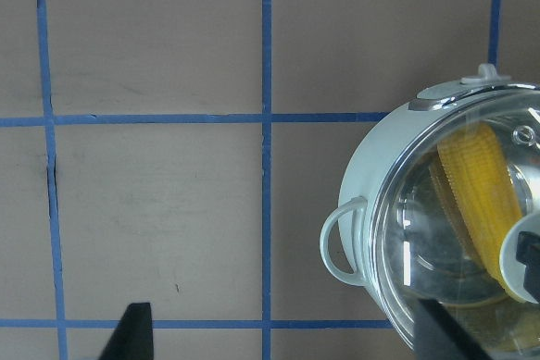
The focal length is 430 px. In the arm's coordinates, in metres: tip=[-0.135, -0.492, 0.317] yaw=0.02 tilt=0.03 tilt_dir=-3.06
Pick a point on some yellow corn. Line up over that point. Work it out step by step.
Yellow corn: at (470, 155)
Spot straight below the gripper: (265, 177)
Offset right in the image: about 0.178 m
Offset up in the image: about 0.033 m
Image right, in the arm's axes = (cos(yaw), sin(yaw)) = (cos(0.02), sin(0.02)) = (1.000, 0.020)
Image up, in the arm's axes = (-sin(yaw), cos(yaw)) = (-0.020, 1.000)
Move = offset right * image right + offset up * image up = 0.178 * (1.000, 0.020) + 0.033 * (-0.020, 1.000) = (0.177, 0.037) m
Target = tip + move = (-0.135, -0.492) + (0.177, 0.037) = (0.042, -0.455) m
Distance to move = sqrt(0.177^2 + 0.037^2) = 0.181 m
Lined up before the move (within 0.02 m)? 0.181 >= 0.02, so no
